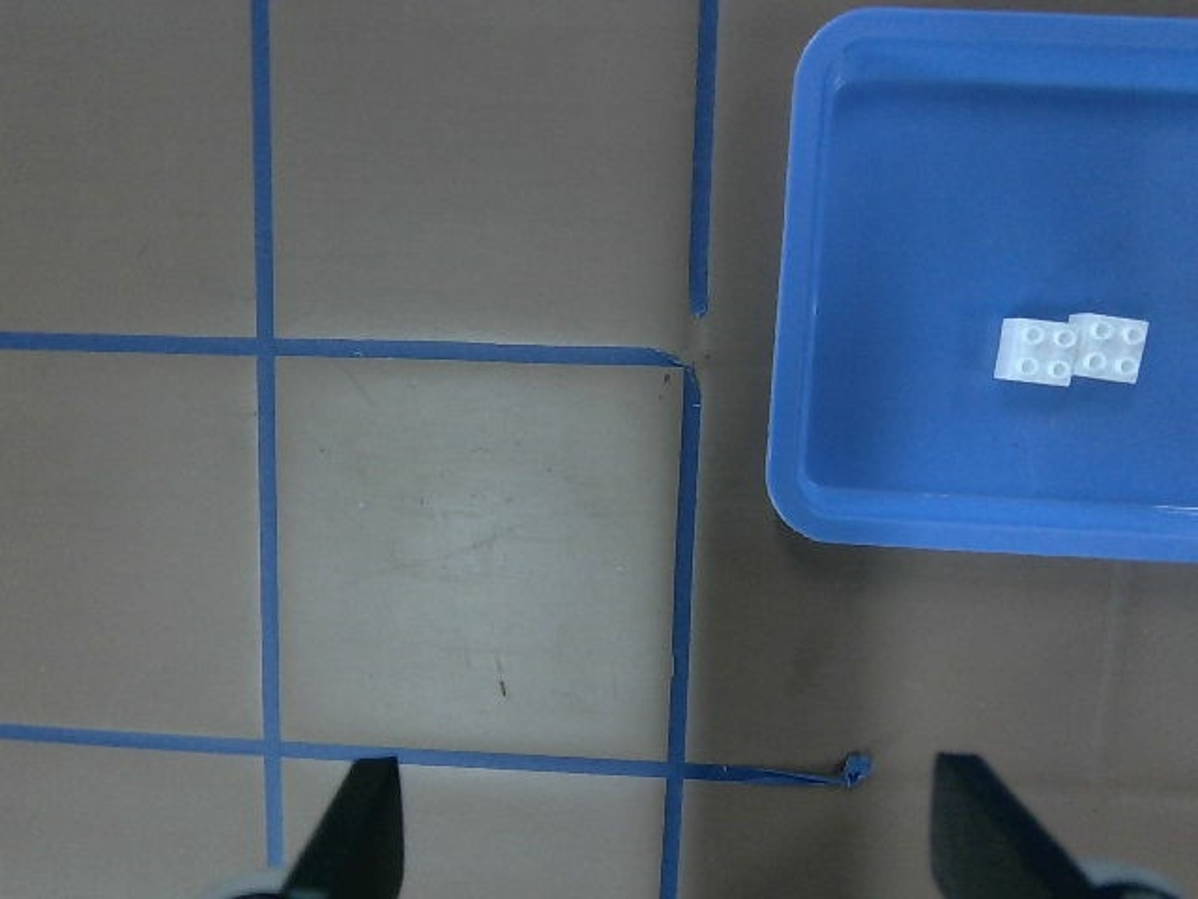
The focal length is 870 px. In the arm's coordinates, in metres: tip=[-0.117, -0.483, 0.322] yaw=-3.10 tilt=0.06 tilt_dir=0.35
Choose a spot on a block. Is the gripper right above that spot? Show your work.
Block: at (1109, 341)
Spot straight below the gripper: (660, 481)
Error right in the picture: about 0.229 m
Error up in the picture: about 0.076 m
Picture right, in the arm's axes = (cos(yaw), sin(yaw)) = (cos(-3.10), sin(-3.10)) = (-0.999, -0.042)
Picture up, in the arm's axes = (-sin(yaw), cos(yaw)) = (0.042, -0.999)
Move = error right * picture right + error up * picture up = 0.229 * (-0.999, -0.042) + 0.076 * (0.042, -0.999) = (-0.226, -0.086) m
Goal = tip + move = (-0.117, -0.483) + (-0.226, -0.086) = (-0.343, -0.569) m
Length of the move = sqrt((-0.226)^2 + (-0.086)^2) = 0.242 m
Lined up (within 0.02 m)? 0.242 >= 0.02, so no
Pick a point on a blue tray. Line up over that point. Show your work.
Blue tray: at (996, 163)
Spot straight below the gripper: (660, 481)
Error right in the picture: about 0.177 m
Error up in the picture: about 0.170 m
Picture right, in the arm's axes = (cos(yaw), sin(yaw)) = (cos(-3.10), sin(-3.10)) = (-0.999, -0.042)
Picture up, in the arm's axes = (-sin(yaw), cos(yaw)) = (0.042, -0.999)
Move = error right * picture right + error up * picture up = 0.177 * (-0.999, -0.042) + 0.170 * (0.042, -0.999) = (-0.170, -0.177) m
Goal = tip + move = (-0.117, -0.483) + (-0.170, -0.177) = (-0.287, -0.660) m
Length of the move = sqrt((-0.170)^2 + (-0.177)^2) = 0.245 m
Lined up before moving (within 0.02 m)? 0.245 >= 0.02, so no
